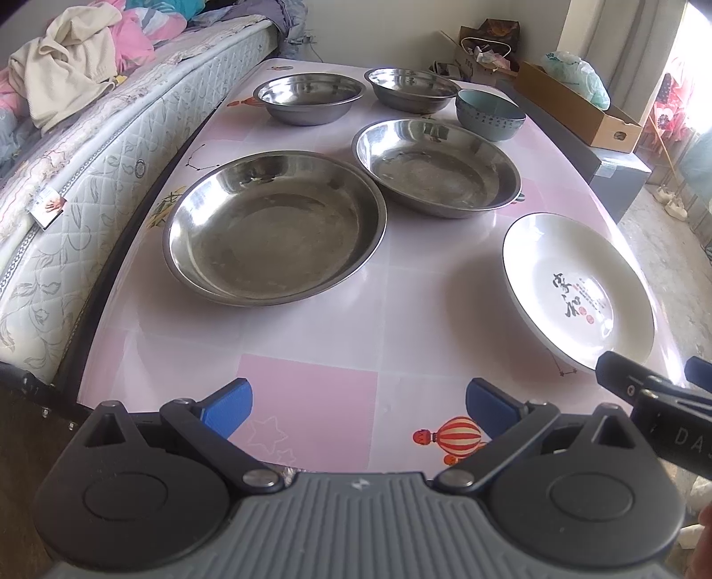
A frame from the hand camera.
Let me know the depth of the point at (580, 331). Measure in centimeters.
25.0 cm.

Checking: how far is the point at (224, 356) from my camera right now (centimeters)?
23.0 cm.

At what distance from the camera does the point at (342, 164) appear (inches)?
12.3 in.

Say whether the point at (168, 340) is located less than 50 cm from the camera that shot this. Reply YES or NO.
YES.

